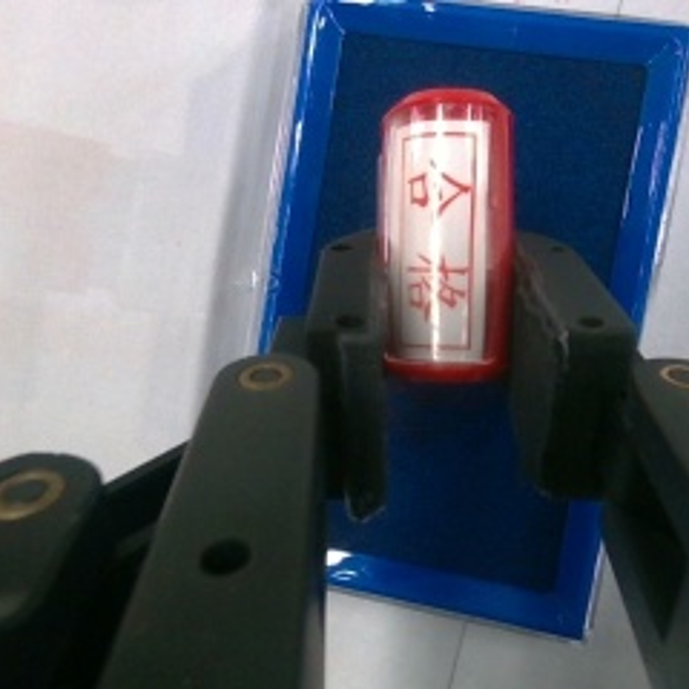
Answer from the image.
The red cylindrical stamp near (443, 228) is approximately 23mm in width.
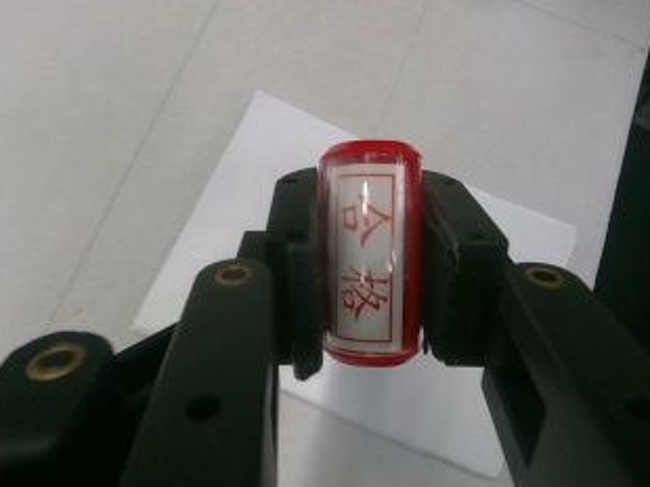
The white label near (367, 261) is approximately 15mm in width.
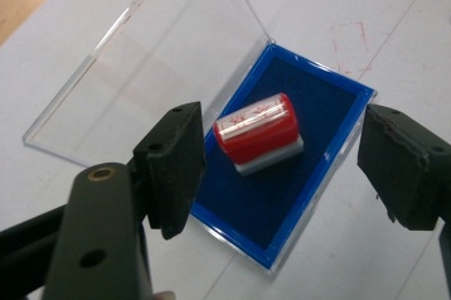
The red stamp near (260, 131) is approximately 39mm in width.
